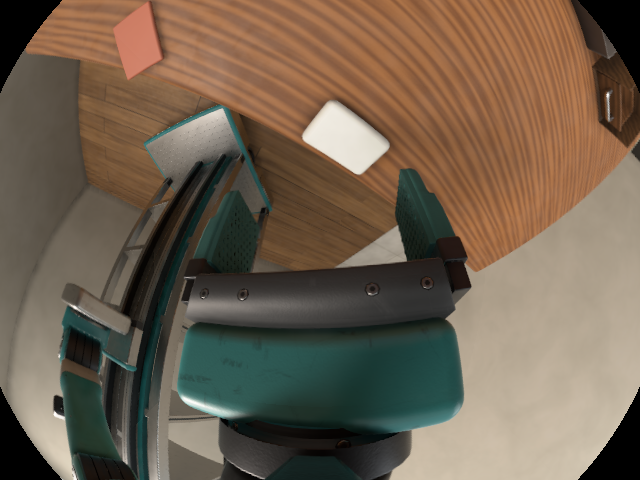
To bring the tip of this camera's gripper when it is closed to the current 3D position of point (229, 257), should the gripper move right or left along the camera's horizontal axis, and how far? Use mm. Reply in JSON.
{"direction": "left", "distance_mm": 49}

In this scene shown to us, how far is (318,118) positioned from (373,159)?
81mm

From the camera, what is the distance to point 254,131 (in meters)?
0.924

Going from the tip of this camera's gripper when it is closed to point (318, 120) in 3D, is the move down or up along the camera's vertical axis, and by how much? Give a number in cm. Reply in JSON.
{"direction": "up", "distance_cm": 10.0}

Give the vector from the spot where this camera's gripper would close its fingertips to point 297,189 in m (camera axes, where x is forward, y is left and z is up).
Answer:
(1.101, 0.134, 0.276)

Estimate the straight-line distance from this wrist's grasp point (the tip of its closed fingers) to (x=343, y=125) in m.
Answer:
0.122

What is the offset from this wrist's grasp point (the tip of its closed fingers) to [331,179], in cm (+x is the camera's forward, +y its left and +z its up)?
(104.0, -6.5, 31.9)

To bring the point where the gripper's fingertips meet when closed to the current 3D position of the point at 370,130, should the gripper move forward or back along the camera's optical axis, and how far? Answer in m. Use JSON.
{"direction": "forward", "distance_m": 0.076}

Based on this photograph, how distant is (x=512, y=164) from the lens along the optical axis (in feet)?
0.733

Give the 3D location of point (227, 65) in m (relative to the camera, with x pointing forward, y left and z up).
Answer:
(0.153, 0.096, 0.181)

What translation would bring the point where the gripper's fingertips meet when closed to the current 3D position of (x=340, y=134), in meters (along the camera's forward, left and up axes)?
(0.080, -0.022, 0.090)

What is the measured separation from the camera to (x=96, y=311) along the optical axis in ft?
0.818

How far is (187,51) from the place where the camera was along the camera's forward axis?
12.9 centimetres

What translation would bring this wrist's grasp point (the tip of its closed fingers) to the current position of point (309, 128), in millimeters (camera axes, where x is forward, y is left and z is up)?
(78, 12, 96)

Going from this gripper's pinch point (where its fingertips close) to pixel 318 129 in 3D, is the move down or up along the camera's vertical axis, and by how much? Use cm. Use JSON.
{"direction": "up", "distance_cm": 9.3}

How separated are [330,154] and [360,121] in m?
0.052

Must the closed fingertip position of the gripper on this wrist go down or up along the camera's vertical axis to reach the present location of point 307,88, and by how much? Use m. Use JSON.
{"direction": "up", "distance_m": 0.134}

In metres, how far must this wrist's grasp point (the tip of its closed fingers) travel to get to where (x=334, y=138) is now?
0.121

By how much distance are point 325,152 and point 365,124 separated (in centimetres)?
5.6

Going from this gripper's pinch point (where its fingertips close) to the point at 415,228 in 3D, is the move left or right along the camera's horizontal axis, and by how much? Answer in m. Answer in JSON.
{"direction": "right", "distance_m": 0.044}
